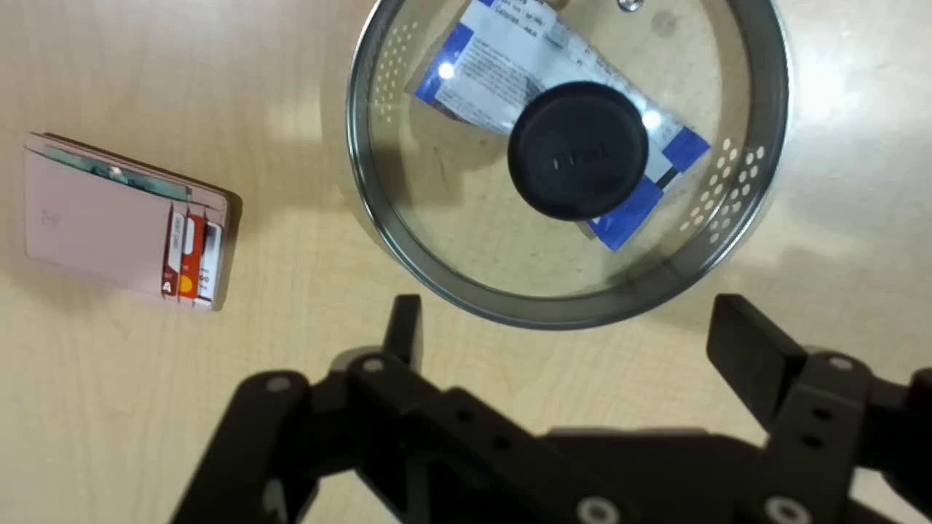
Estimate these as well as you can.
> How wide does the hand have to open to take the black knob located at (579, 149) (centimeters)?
5.3
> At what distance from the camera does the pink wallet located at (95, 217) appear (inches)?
11.7
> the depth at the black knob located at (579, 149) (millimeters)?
203
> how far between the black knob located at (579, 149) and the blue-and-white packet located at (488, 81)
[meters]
0.075
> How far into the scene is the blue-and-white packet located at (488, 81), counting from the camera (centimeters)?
25.5
